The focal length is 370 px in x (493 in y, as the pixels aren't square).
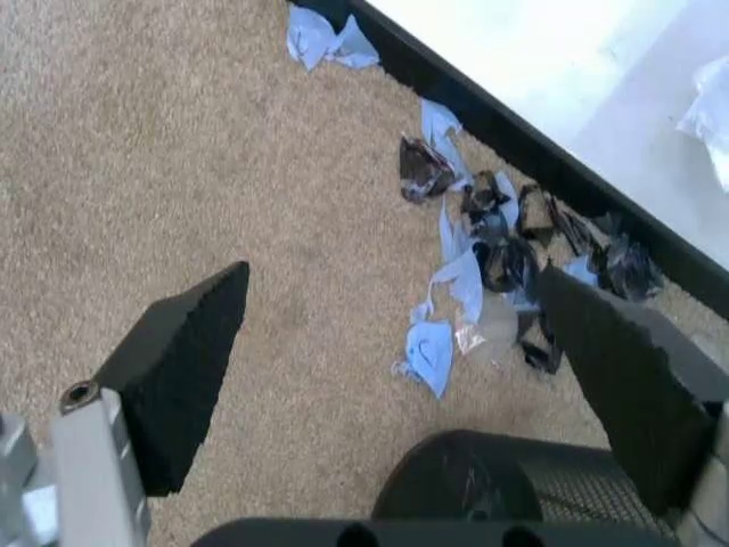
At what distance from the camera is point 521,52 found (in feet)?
1.183

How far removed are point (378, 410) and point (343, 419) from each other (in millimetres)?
36

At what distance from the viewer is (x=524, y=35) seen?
34.6 cm

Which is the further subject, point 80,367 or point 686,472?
point 80,367

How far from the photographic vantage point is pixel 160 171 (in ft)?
1.144

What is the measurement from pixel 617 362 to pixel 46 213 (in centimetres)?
40.7

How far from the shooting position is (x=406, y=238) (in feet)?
1.337

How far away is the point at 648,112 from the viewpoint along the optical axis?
1.157 feet

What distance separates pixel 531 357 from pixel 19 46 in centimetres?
55.6

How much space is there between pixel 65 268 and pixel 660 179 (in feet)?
1.929

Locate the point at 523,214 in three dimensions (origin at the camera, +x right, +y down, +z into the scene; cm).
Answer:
(19.6, -5.6, 45.1)

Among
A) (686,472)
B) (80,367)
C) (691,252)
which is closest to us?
(686,472)

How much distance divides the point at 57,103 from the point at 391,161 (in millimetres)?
324

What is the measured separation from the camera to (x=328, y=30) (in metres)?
0.419

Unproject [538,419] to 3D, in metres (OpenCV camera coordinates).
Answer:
(0.193, 0.119, 0.405)

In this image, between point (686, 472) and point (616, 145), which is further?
point (616, 145)

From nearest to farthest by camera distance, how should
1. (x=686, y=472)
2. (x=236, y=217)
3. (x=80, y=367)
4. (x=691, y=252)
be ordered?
(x=686, y=472) → (x=80, y=367) → (x=236, y=217) → (x=691, y=252)

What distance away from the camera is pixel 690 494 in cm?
7.6

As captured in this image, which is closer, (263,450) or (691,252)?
(263,450)

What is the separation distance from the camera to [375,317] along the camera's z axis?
38.3 centimetres

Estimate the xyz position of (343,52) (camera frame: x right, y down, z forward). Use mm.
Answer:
(-22, -192, 424)

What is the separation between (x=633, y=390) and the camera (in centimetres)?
8.6

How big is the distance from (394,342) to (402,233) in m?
0.091
